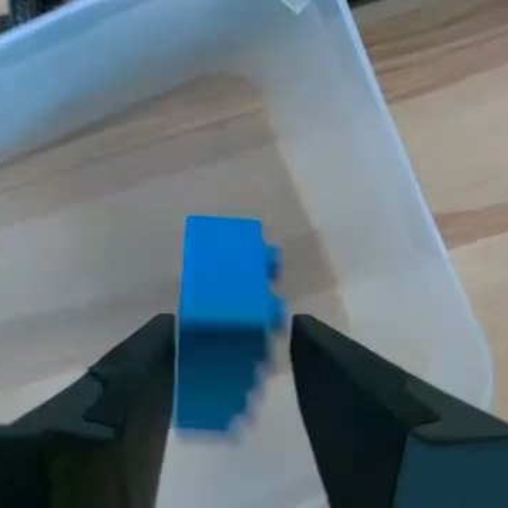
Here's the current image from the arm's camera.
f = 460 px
in-hand camera vertical offset from the gripper's centerline to the blue block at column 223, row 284 (centimetres; use signs: + is down): -1.4
the blue block distance from viewpoint (centimetres): 10.4
fingertip-to-blue block lateral offset (centimetres; use signs: + is right): -0.4
